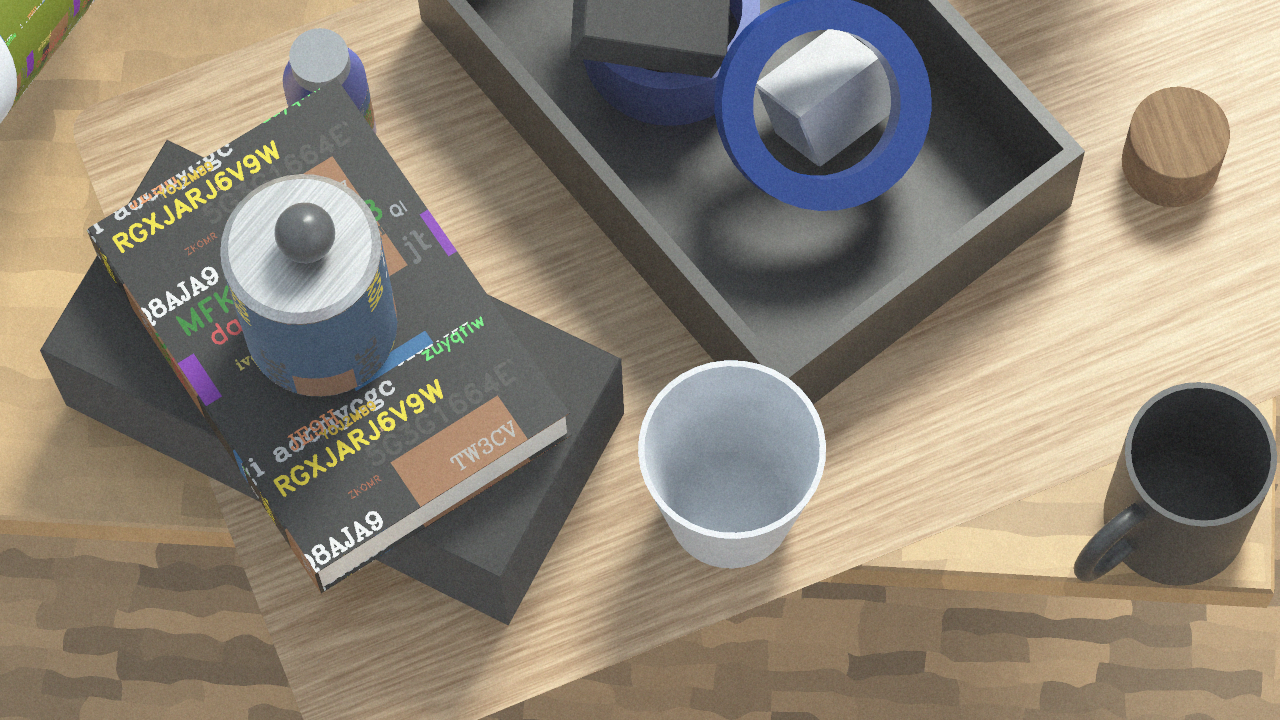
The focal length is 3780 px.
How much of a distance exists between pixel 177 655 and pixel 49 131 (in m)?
0.626

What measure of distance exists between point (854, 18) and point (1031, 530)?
0.903 feet

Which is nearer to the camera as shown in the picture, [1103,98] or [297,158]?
[297,158]

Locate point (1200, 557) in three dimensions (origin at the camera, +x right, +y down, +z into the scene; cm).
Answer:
(27.7, 9.8, 186.9)

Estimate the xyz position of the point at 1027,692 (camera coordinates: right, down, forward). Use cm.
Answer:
(25.9, 22.2, 252.9)

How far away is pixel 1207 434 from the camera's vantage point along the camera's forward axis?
1901mm

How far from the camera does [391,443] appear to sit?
5.967 feet

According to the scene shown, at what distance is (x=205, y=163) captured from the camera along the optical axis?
6.131ft

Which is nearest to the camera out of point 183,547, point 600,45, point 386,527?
point 386,527

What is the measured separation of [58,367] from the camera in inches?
74.29

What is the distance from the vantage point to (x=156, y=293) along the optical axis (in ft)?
6.057

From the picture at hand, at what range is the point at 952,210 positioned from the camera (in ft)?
6.499

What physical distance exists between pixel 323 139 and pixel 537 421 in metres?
0.183

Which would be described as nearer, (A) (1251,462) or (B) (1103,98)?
(A) (1251,462)

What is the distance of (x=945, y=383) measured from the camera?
1.952 m

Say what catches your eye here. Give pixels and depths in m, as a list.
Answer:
- block [826, 95]: 1.948 m
- book [370, 435]: 1.820 m

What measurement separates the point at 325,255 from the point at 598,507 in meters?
0.264

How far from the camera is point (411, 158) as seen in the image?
6.555 feet
